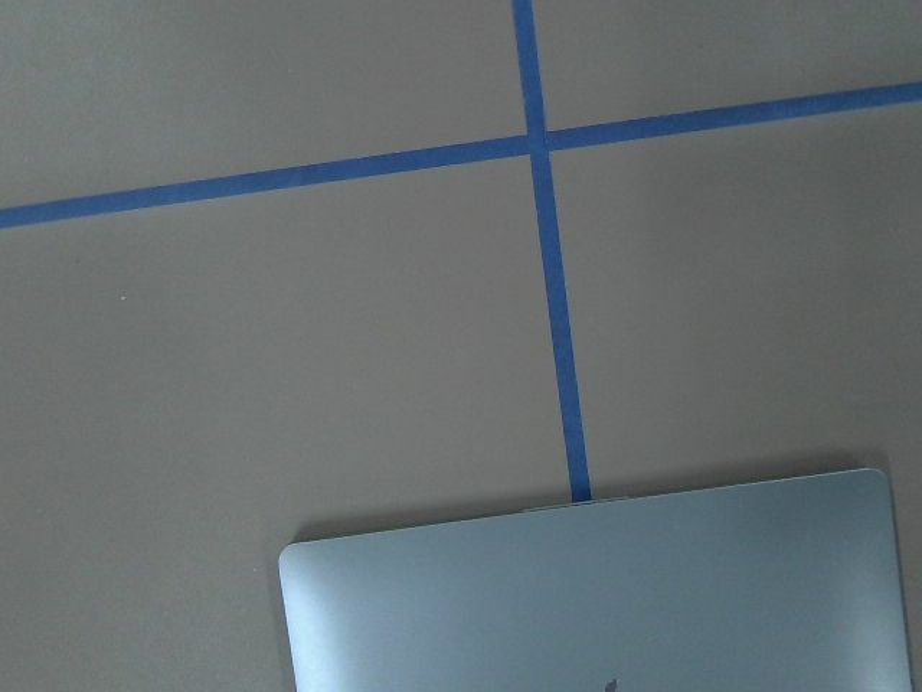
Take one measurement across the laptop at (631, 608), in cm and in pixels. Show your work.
Physical size ≈ 30.4 cm
Edge pixels: (291, 647), (900, 578)
Apparent size = √((900 − 291)² + (647 − 578)²) = 613 px
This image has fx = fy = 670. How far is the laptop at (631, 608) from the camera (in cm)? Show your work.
Distance from the camera = focal length × physical size ÷ apparent size = 670 × 30.4 ÷ 613 = 33.2 cm
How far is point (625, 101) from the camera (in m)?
0.336
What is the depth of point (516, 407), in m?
0.339
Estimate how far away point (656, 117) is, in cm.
33.6
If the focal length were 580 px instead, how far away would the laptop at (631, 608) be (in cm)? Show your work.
Distance from the camera = focal length × physical size ÷ apparent size = 580 × 30.4 ÷ 613 = 28.8 cm
